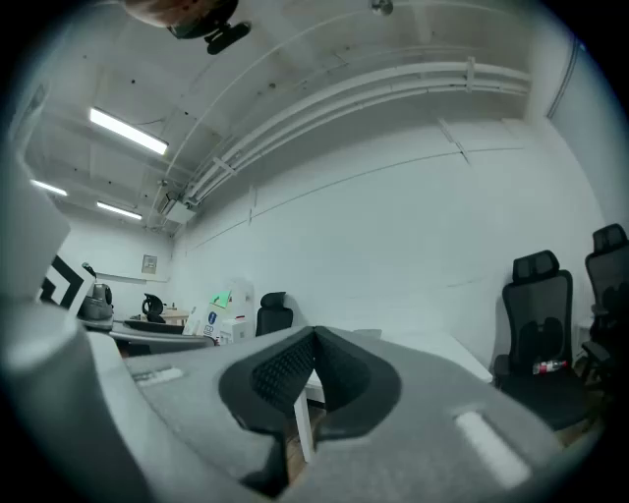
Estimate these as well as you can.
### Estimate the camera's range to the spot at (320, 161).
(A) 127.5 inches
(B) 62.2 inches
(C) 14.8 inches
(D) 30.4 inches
(B)

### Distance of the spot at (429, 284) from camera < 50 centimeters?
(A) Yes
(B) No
(B)

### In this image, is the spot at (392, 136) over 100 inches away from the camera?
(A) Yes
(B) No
(B)

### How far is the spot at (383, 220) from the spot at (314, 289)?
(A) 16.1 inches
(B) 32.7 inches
(B)

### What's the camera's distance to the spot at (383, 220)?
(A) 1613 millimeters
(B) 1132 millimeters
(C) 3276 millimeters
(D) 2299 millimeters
(B)

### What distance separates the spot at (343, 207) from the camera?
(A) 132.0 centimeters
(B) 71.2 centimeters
(A)

